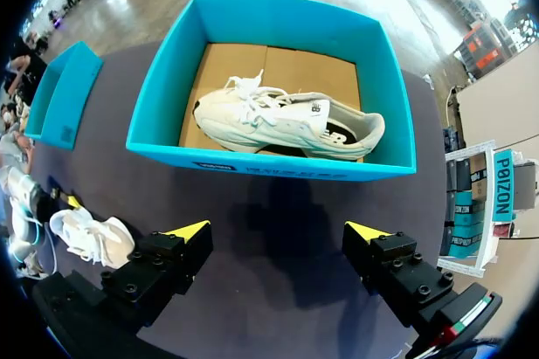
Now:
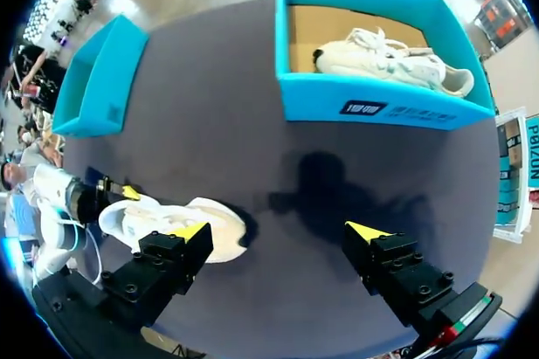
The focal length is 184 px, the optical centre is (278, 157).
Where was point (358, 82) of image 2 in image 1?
[175, 152]
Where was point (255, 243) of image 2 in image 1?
hidden
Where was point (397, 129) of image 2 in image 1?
[281, 181]
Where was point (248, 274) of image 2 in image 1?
hidden
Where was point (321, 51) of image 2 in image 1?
[198, 103]
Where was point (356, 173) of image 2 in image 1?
[228, 220]
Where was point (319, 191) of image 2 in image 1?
hidden
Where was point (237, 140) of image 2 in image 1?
[139, 176]
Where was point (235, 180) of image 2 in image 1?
[136, 209]
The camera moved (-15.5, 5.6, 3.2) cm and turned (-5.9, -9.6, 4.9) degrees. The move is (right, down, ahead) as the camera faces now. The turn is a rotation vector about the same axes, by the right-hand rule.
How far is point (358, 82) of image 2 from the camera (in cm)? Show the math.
In image 1: (175, 152)
Lens distortion: too large to triangulate
Estimated depth ≈ 15.4 cm
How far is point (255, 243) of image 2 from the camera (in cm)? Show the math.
In image 1: hidden, so can't triangulate
Estimated depth ≈ 28.7 cm
